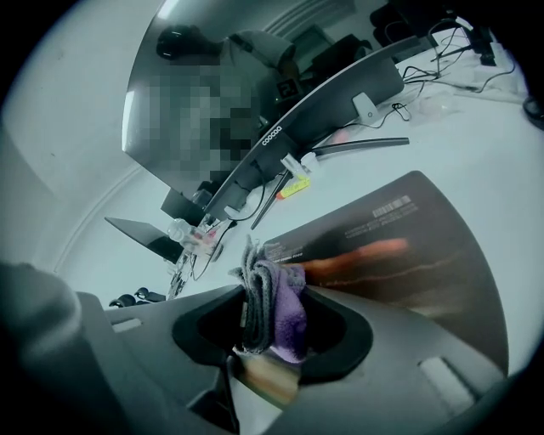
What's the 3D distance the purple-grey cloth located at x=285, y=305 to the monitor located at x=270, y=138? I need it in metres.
Around 0.24 metres, point to point.

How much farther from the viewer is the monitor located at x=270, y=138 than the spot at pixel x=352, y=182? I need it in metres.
About 0.05 metres further away.

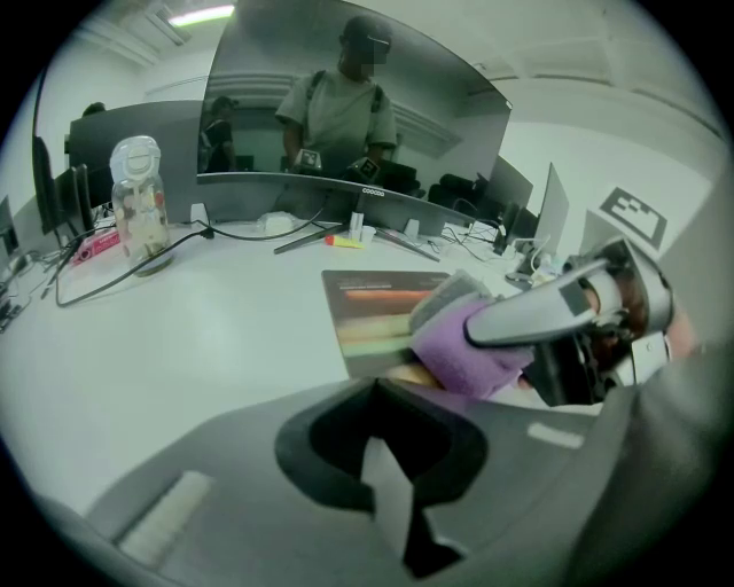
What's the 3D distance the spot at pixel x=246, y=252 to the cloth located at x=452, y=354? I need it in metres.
Around 0.30 metres, point to point.

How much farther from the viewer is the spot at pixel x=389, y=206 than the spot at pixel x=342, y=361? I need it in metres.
About 0.30 metres further away.

